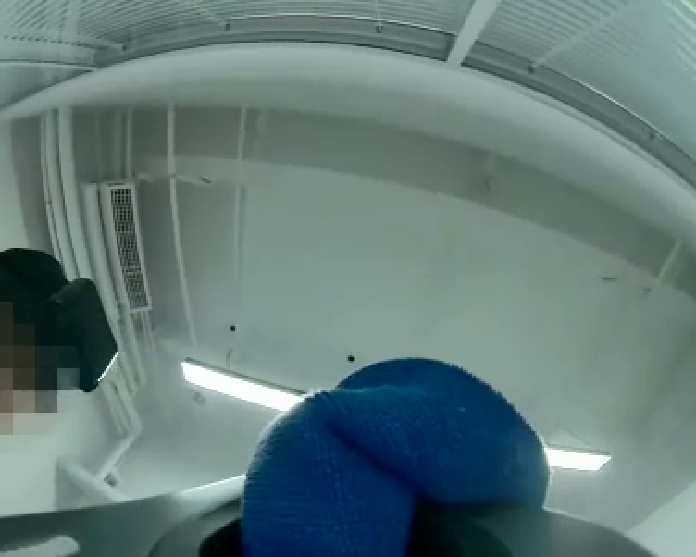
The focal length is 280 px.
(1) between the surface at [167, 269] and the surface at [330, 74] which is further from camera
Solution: The more distant is the surface at [167, 269].
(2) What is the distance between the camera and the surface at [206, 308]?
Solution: That's 1.99 m.
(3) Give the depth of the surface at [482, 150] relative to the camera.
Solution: I'd say 1.36 m.
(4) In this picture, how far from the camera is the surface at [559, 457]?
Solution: 1.27 m from the camera.
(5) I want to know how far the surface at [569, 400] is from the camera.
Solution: About 1.69 m from the camera.
